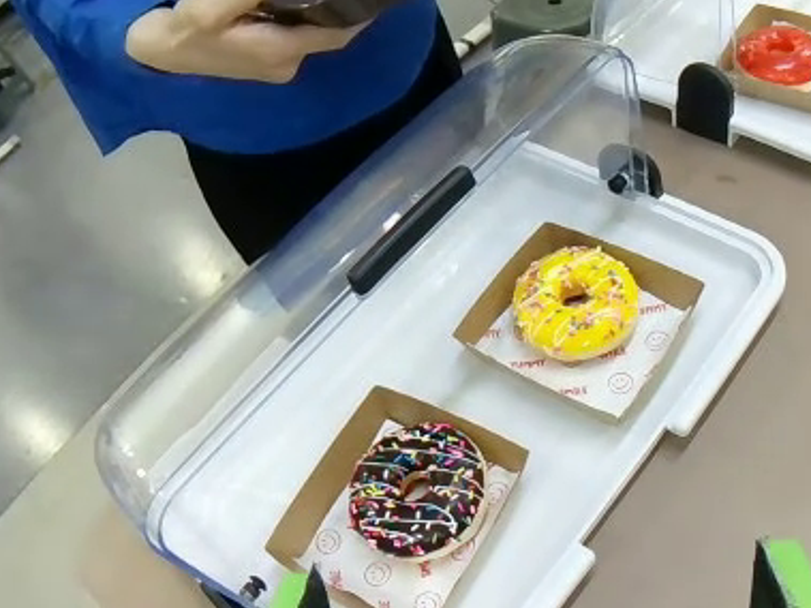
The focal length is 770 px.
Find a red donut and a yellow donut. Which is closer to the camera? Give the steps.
Red donut: pixel (782, 56), depth ≈ 68.1 cm
Yellow donut: pixel (578, 294), depth ≈ 57.4 cm
Comparison: 57.4 < 68.1
Closer: yellow donut
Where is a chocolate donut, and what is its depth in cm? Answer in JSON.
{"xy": [416, 495], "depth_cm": 49.2}
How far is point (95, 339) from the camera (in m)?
1.945
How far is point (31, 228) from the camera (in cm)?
228.9
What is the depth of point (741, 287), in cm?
57.1
